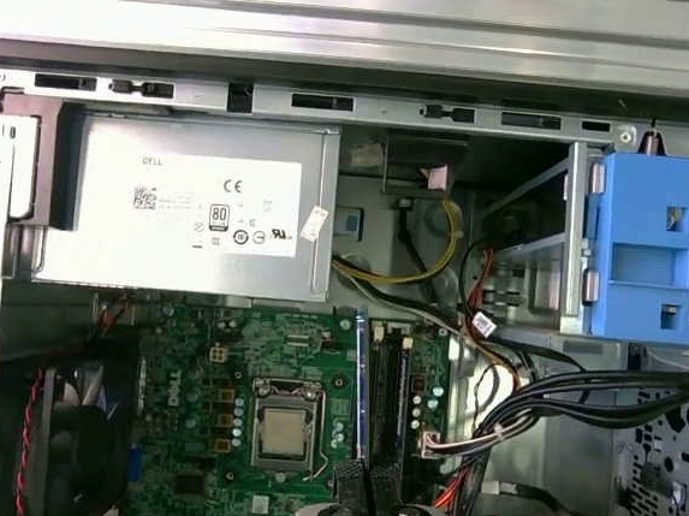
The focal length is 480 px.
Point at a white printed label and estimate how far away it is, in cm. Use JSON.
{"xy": [310, 229], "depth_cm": 21.4}
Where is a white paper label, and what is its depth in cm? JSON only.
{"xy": [231, 205], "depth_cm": 21.5}
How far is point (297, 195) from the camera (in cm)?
21.5
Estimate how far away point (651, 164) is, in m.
0.205
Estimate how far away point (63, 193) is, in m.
0.210
